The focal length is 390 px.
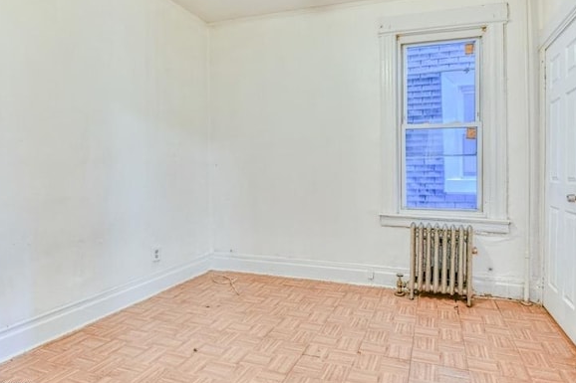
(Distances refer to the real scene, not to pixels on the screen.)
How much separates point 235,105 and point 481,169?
96.4 inches

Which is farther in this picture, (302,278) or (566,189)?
(302,278)

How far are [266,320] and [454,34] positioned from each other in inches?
112

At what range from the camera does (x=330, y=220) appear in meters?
3.81

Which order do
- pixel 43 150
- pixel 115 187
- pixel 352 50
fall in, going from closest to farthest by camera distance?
pixel 43 150
pixel 115 187
pixel 352 50

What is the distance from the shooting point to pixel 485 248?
10.9ft

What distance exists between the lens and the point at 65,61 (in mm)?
2656

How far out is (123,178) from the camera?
3127 mm

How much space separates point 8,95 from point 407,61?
10.1 ft

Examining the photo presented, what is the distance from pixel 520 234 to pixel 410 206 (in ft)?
2.99

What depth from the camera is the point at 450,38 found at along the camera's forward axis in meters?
3.38

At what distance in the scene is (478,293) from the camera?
333cm

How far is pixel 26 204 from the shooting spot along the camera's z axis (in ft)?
8.00

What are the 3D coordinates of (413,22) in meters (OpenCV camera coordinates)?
(1.10, -1.49, 3.41)

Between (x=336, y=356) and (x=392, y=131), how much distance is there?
6.73 ft

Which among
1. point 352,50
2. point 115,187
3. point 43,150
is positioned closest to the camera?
point 43,150

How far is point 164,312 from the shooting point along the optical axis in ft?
10.0

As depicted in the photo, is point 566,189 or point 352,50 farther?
point 352,50

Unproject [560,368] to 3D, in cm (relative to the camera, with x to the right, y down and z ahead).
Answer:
(150, 97, 215)

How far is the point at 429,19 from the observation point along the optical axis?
11.0 feet

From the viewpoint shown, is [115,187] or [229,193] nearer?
[115,187]

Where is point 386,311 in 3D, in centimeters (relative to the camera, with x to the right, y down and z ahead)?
(76, 93, 303)

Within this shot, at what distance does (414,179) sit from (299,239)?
124cm
